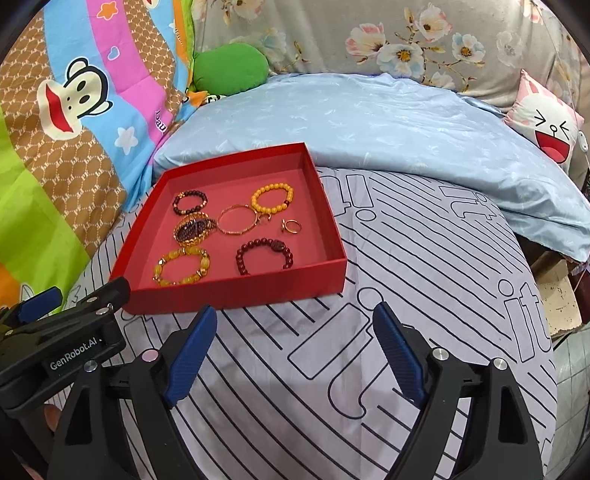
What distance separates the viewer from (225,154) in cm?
39.8

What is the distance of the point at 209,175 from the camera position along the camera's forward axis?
14.09 inches

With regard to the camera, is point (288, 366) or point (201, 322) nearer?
point (201, 322)

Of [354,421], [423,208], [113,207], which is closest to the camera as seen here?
[354,421]

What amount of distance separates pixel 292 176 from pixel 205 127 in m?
0.318

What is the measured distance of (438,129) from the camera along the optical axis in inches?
16.69

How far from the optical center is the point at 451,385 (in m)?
0.048

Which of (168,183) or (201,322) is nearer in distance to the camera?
(201,322)

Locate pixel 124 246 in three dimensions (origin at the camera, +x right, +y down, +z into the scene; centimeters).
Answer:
(-20.2, 0.6, 22.3)

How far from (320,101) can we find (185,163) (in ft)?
1.336

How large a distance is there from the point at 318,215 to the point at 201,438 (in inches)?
10.62

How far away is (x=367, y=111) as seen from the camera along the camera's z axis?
498 mm

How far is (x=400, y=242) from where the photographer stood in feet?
0.813

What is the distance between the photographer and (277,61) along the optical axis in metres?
0.858

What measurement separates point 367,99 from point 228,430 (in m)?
0.784

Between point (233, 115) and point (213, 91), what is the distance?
380mm

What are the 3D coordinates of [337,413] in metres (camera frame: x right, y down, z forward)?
(0.033, 0.131, 0.139)

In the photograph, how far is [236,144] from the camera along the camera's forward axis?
15.63 inches

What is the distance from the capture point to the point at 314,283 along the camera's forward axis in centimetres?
19.3

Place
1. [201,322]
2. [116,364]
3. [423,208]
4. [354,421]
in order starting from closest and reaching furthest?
[201,322]
[354,421]
[116,364]
[423,208]

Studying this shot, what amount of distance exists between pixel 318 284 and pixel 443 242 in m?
0.171

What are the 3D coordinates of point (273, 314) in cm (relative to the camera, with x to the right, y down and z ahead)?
(-1.9, 6.8, 20.4)

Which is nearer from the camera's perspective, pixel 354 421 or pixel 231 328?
pixel 354 421
